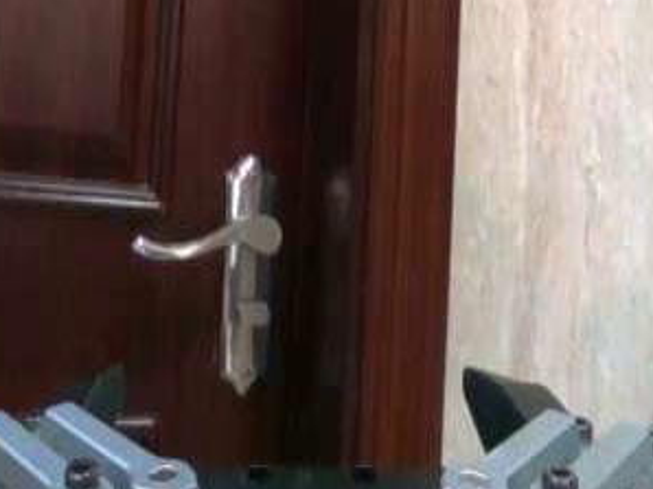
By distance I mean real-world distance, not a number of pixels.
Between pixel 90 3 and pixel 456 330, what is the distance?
343 mm

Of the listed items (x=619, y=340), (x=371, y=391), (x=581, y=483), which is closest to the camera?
(x=581, y=483)

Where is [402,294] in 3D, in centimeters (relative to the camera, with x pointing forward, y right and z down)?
(53.0, 5.1, 2.7)

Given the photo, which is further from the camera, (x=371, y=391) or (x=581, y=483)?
(x=371, y=391)

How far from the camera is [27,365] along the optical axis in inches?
20.93

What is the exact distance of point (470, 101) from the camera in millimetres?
568

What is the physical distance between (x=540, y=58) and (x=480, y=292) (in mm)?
152

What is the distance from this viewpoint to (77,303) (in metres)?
0.546

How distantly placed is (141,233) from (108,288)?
41 millimetres

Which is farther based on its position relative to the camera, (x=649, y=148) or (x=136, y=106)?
(x=649, y=148)

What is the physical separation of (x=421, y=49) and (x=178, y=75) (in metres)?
0.195

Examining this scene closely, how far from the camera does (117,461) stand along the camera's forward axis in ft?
0.468

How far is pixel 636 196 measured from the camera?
63.6cm

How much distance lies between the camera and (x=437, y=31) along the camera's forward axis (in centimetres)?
53.7

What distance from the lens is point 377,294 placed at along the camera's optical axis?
1.742ft

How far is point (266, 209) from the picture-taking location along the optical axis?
0.595 m

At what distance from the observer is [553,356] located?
0.604 metres

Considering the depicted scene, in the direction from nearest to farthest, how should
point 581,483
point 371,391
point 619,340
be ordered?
point 581,483 → point 371,391 → point 619,340

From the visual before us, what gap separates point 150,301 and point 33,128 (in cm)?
13.6

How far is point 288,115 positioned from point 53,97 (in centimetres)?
19.4

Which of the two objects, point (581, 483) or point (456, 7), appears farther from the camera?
point (456, 7)

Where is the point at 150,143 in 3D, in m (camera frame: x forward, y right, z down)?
(0.566, -0.144, -0.060)

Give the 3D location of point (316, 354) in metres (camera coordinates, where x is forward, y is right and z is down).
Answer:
(0.583, -0.011, 0.065)
